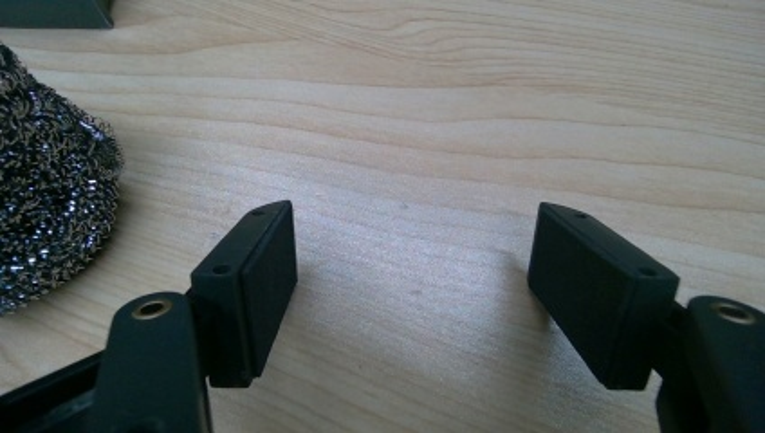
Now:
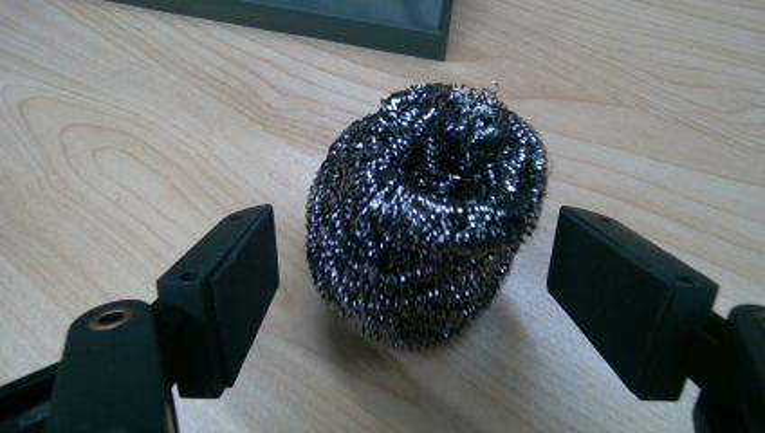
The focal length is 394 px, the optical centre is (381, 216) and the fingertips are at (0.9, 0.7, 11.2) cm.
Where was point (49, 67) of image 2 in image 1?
out of view
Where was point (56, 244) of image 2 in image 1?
out of view
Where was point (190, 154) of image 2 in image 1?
out of view
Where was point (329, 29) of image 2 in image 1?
out of view
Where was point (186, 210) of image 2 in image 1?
out of view
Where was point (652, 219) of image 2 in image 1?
[303, 136]
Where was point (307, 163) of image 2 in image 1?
out of view
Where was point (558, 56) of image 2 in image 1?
[233, 5]
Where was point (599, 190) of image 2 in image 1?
[257, 120]
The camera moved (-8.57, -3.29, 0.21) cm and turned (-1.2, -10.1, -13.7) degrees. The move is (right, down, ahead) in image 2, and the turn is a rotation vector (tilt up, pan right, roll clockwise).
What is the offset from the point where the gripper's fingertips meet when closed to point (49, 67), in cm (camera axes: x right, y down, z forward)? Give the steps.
Same point in image 1: out of view, so can't triangulate
Estimated depth ≈ 17.9 cm
Right of the camera ≈ -15.3 cm
Down from the camera ≈ -6.8 cm
From the fingertips = (right, down, depth) - fingertips = (-15.3, -6.8, 17.9) - (0.9, 0.7, 11.2) = (-16.2, -7.5, 6.7) cm
Would the fingertips close on that exact spot? no
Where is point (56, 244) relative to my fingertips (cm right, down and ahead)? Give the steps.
Same point in image 1: out of view, so can't triangulate
Estimated depth ≈ 13.6 cm
Right of the camera ≈ -11.4 cm
Down from the camera ≈ 1.0 cm
From the fingertips = (right, down, depth) - fingertips = (-11.4, 1.0, 13.6) - (0.9, 0.7, 11.2) = (-12.3, 0.3, 2.4) cm
Would the fingertips close on that exact spot? no
